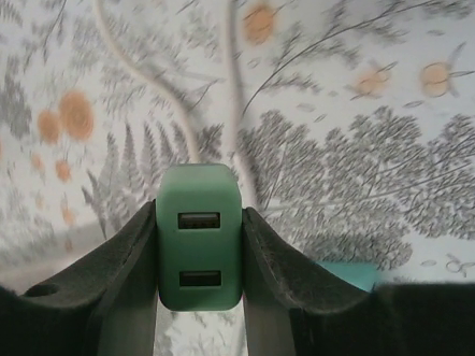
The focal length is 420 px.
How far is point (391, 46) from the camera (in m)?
0.196
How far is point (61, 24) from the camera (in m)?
0.322
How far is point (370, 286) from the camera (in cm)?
21.1
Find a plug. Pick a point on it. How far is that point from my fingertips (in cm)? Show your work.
Where the fingertips would meet: at (201, 214), depth ≈ 14.9 cm
Plug: at (199, 252), depth ≈ 12.5 cm
Forward = object depth − fingertip depth = 12.5 − 14.9 = -2.4 cm
Right of the fingertips ≈ 0.0 cm
Down from the fingertips ≈ 0.8 cm
Distance = √(forward² + right² + down²) = √((-2.4)² + 0.0² + 0.8²) = 2.5 cm
